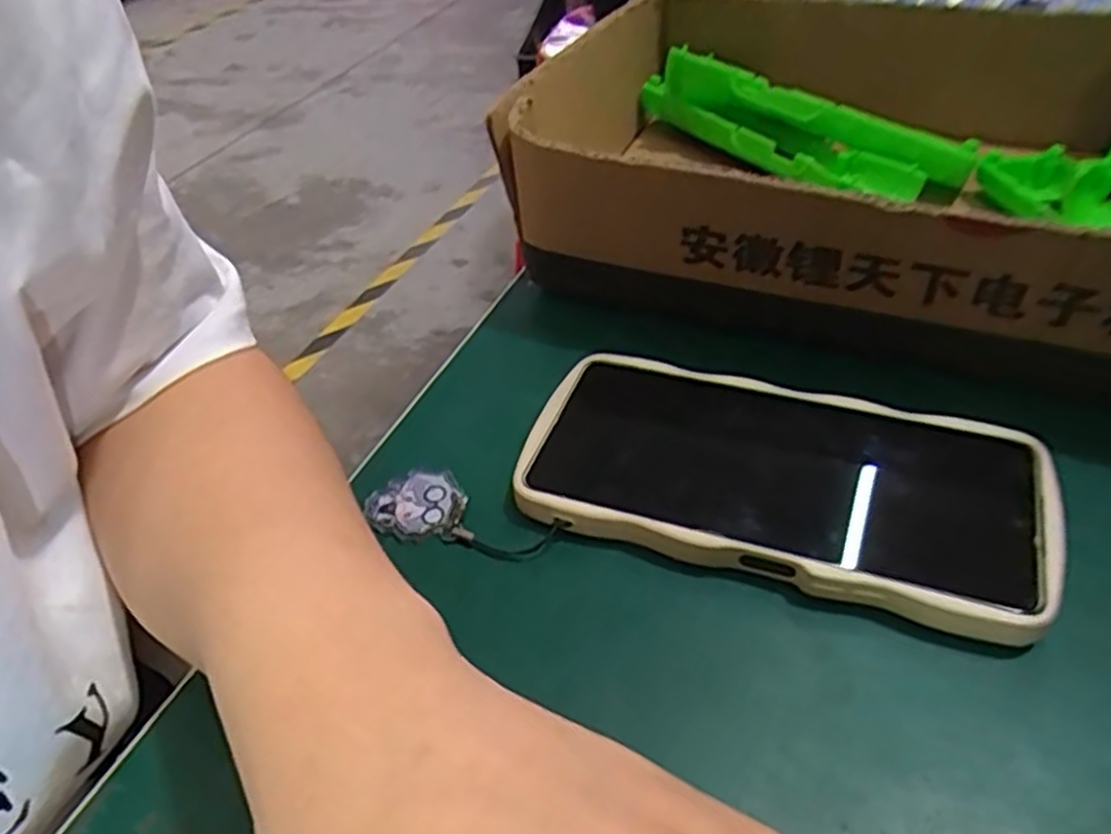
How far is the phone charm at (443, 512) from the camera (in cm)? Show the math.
Opposite edges: (368, 496), (557, 533)
Actual span parallel to the image plane ≈ 6.7 cm
Span in pixels = √((557 − 368)² + (533 − 496)²) = 193 px
Focal length ≈ 800 px
Distance = focal length × actual span ÷ span in pixels = 800 × 6.7 ÷ 193 = 27.8 cm
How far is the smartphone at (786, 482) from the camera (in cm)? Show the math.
Opposite edges: (535, 419), (1065, 554)
Actual span parallel to the image plane ≈ 18.9 cm
Span in pixels = √((1065 − 535)² + (554 − 419)²) = 547 px
Distance = focal length × actual span ÷ span in pixels = 800 × 18.9 ÷ 547 = 27.6 cm
